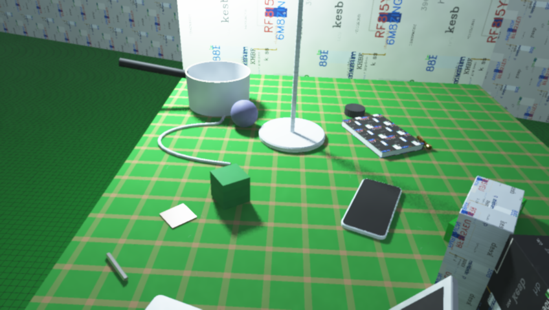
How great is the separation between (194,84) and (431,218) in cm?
63.5

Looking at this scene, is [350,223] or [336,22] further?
[336,22]

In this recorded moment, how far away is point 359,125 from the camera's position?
98.6 cm

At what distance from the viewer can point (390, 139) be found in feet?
3.044

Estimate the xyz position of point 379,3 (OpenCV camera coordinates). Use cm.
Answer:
(31.5, -45.4, 119.6)

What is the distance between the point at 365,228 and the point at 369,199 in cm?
8.5

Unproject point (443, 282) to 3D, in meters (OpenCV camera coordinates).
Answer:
(0.150, 0.114, 0.356)

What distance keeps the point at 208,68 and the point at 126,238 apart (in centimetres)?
62.0

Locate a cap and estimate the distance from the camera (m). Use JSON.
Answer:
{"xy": [354, 110], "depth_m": 1.051}

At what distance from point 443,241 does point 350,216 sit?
0.155 metres

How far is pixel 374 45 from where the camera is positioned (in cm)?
126.0

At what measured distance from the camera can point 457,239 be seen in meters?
0.481

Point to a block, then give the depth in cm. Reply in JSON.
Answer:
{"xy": [230, 186], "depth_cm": 69.1}

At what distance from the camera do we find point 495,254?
460 mm

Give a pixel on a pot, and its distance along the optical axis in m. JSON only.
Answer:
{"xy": [204, 92], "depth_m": 1.003}

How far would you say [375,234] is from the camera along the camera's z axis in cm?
65.8

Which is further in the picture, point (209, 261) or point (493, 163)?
point (493, 163)

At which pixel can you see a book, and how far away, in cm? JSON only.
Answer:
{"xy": [382, 135], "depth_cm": 94.3}

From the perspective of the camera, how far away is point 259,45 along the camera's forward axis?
50.14 inches

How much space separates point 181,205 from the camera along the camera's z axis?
2.338ft

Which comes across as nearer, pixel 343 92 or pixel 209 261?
pixel 209 261
